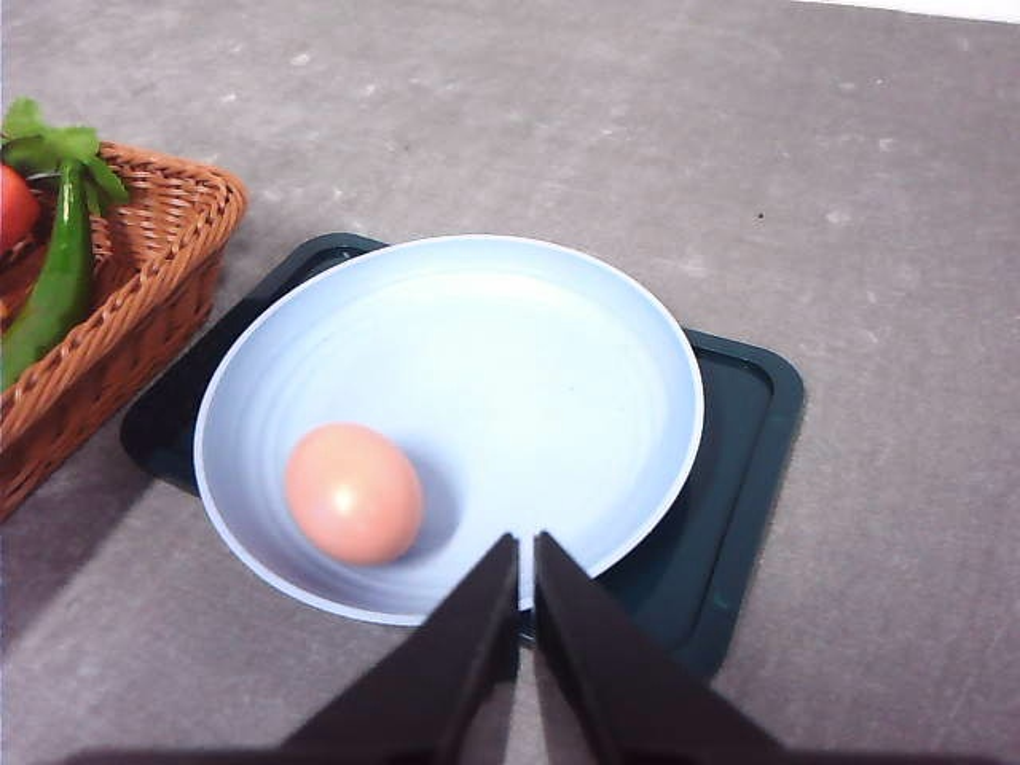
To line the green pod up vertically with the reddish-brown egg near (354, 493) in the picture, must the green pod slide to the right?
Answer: Yes.
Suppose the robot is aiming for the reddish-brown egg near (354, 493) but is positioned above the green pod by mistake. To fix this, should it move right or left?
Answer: Right.
